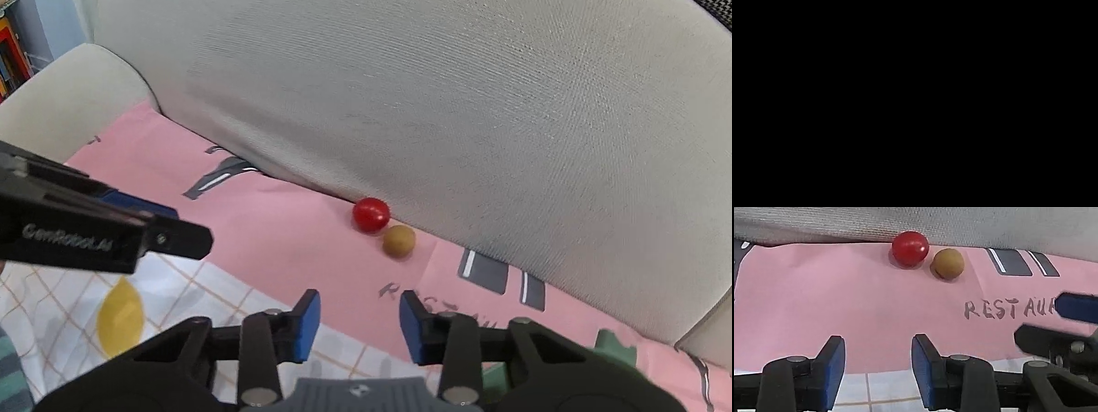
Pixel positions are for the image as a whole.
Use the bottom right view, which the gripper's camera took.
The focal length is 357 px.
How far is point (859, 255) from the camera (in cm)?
30.5
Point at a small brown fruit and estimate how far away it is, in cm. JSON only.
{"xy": [947, 263], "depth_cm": 31.0}
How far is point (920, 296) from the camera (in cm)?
29.3
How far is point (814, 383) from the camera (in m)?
0.10
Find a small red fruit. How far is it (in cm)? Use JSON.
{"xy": [910, 248], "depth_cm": 30.6}
